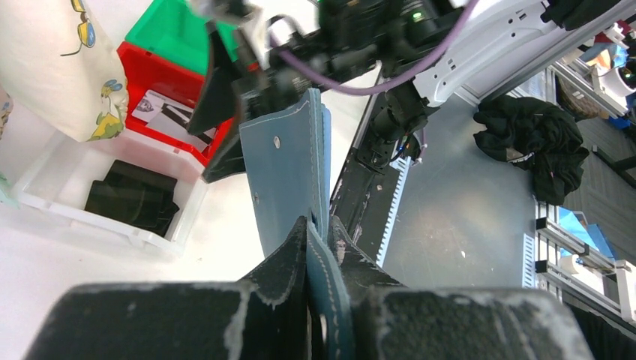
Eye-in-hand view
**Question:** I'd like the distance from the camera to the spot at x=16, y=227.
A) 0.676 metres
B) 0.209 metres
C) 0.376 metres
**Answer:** C) 0.376 metres

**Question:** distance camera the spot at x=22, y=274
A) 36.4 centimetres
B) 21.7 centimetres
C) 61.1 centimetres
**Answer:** A) 36.4 centimetres

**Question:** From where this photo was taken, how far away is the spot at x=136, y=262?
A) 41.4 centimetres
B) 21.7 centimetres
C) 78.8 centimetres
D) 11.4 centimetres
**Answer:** A) 41.4 centimetres

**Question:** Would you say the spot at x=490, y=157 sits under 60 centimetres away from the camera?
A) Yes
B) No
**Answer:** B) No

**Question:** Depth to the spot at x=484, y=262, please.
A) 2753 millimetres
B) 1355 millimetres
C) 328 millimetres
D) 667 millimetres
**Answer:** D) 667 millimetres

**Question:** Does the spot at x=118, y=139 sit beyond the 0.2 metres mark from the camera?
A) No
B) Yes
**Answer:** B) Yes

